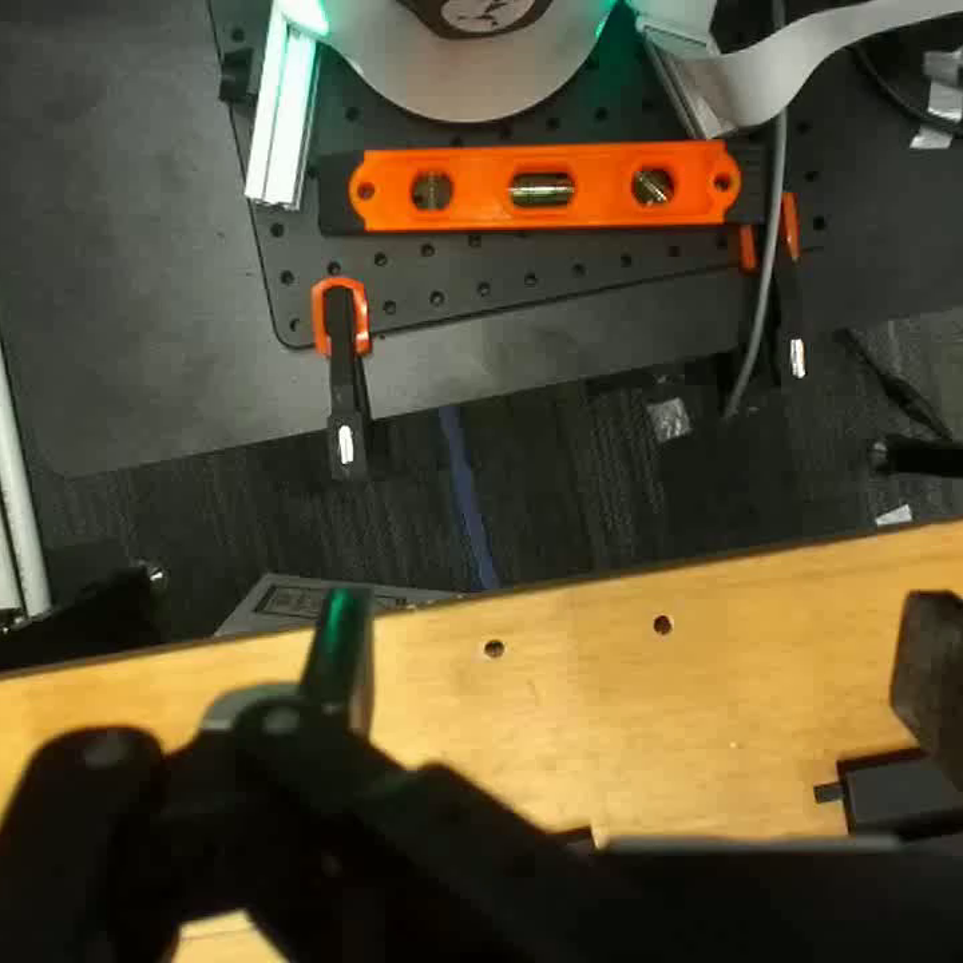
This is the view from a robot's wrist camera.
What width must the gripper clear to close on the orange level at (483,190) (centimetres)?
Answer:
4.3cm
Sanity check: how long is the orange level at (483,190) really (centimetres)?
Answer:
20.4cm
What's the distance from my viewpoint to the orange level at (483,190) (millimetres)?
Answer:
508mm
